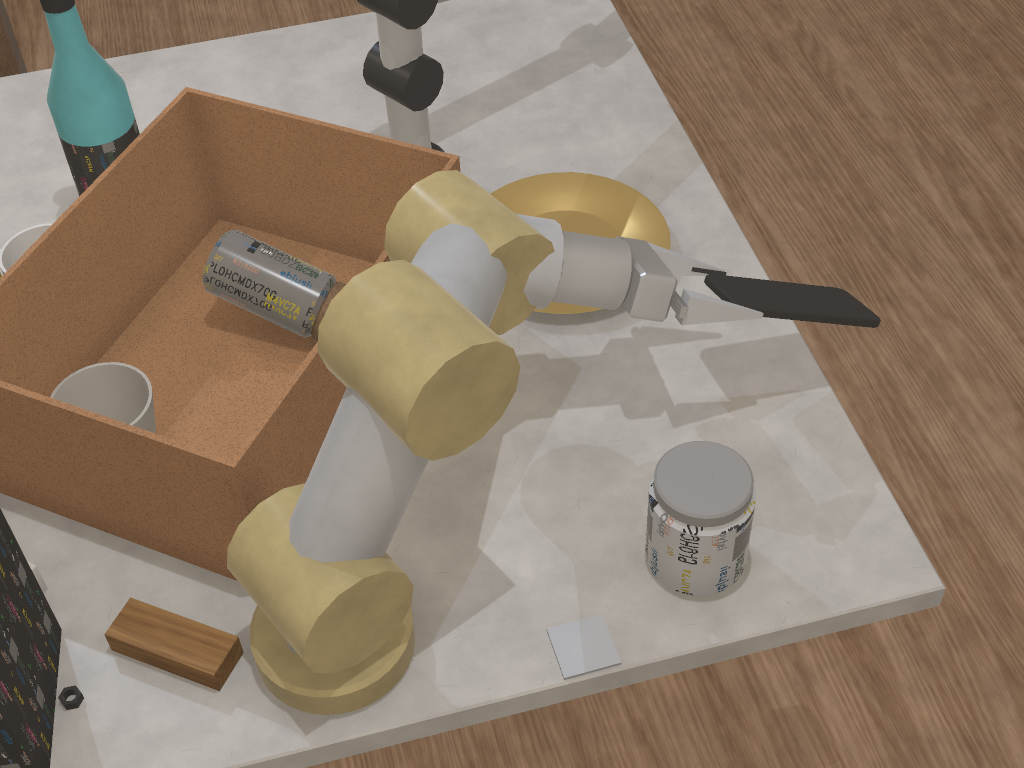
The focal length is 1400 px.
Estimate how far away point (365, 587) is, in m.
1.019
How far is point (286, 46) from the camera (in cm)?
172.2
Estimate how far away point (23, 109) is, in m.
1.654
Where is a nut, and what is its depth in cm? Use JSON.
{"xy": [68, 693], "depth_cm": 111.8}
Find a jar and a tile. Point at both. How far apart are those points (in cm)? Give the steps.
Jar: at (699, 518), depth ≈ 108.5 cm
Tile: at (583, 646), depth ≈ 113.2 cm
Difference in the image plane ≈ 13.9 cm
Depth difference = 113.2 - 108.5 = 4.7 cm
Straight-line distance = sqrt(difference in the image plane^2 + depth difference^2) = sqrt(13.9^2 + 4.7^2) = 14.7 cm
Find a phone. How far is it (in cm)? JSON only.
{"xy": [793, 300], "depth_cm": 125.1}
